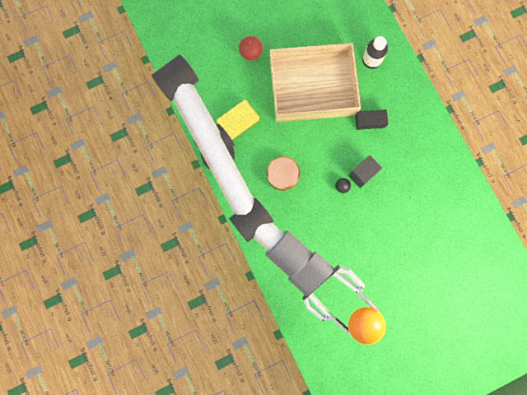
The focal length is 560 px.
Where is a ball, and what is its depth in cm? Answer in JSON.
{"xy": [342, 185], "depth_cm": 139.9}
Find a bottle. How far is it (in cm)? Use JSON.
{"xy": [375, 53], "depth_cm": 141.2}
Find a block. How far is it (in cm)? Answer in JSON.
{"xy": [365, 171], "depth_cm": 137.7}
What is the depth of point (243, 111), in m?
1.437
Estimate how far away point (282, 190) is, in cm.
142.7
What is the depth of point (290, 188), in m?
1.427
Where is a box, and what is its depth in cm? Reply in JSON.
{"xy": [371, 119], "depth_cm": 143.0}
